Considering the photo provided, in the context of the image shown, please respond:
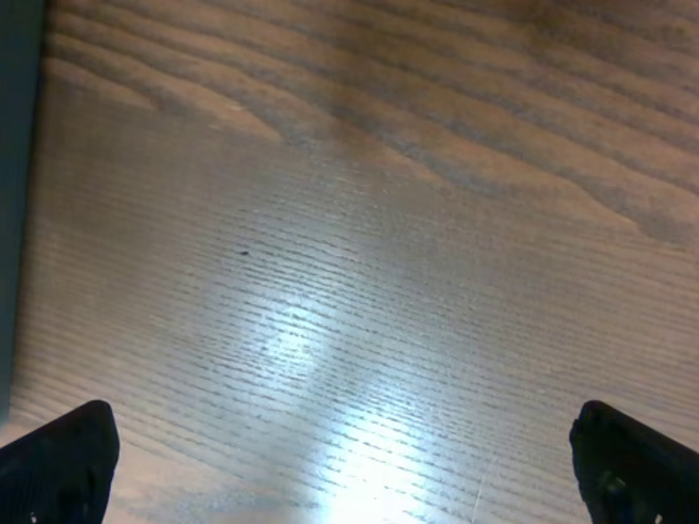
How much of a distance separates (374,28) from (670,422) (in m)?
0.227

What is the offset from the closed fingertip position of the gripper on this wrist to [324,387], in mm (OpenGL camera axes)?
(-10, -30, -143)

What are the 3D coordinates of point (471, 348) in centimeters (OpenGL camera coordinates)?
(5.8, -4.1, -22.6)

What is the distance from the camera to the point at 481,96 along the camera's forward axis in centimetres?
19.9

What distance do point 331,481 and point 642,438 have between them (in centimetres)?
20.5

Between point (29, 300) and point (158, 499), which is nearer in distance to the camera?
point (29, 300)

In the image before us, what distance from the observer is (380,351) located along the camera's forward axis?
0.231 meters

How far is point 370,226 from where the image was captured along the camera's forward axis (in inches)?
8.52

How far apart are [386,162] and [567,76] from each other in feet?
0.265

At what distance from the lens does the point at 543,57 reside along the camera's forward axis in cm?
19.3

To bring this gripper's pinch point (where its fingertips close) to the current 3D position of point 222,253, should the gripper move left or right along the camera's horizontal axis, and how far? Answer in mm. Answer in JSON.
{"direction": "left", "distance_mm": 58}

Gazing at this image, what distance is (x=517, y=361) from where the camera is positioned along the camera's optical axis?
0.740 ft

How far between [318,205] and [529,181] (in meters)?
0.093

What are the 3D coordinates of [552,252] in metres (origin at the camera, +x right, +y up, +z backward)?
(0.091, 0.004, -0.212)

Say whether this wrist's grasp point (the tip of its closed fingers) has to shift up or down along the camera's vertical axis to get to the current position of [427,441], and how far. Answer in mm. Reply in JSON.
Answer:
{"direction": "down", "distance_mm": 58}

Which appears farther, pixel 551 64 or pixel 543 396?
pixel 543 396

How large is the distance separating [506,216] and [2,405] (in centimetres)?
27.7

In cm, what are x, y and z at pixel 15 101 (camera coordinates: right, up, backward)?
(-14.1, 6.8, -19.6)

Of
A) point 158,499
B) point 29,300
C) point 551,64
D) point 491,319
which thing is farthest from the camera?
point 158,499

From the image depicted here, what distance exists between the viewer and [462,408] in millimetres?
234

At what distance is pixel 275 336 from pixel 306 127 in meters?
0.101

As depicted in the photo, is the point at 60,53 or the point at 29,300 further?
the point at 29,300

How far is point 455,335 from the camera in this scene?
0.740ft

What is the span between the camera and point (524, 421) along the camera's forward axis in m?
0.233

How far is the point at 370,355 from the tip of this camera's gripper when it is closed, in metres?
0.138

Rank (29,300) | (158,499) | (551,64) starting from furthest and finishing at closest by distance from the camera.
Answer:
(158,499) → (29,300) → (551,64)

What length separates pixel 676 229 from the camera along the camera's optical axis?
0.204 metres
